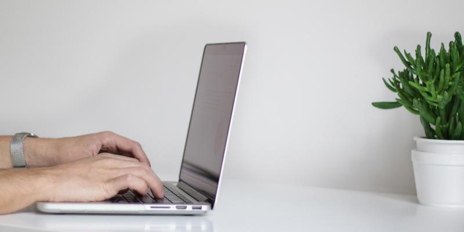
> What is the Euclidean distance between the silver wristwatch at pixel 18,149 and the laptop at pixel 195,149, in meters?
about 0.27 m
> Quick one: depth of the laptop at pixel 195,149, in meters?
about 1.27 m
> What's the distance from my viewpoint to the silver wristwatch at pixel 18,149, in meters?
about 1.34 m
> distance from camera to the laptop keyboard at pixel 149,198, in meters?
about 1.14 m
